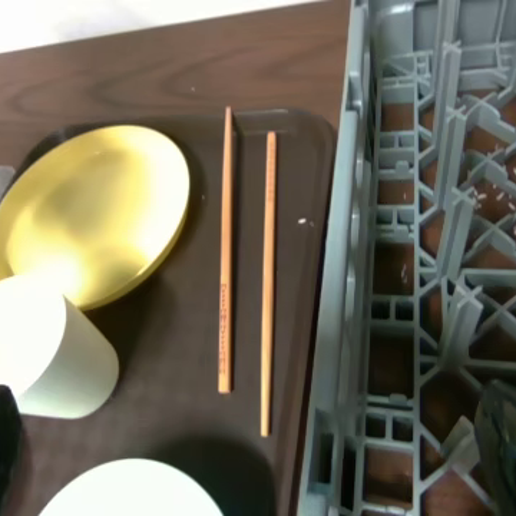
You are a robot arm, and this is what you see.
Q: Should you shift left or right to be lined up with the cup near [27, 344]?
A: Left.
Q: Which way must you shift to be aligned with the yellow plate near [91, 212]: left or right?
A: Left.
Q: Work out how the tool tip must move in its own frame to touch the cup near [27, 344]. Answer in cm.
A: Left 11.7 cm, then down 8.0 cm, then forward 13.9 cm.
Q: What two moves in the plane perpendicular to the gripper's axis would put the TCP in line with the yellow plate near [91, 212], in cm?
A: Left 13.0 cm, then down 6.3 cm.
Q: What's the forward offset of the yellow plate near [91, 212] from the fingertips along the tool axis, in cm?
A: 31.0 cm.
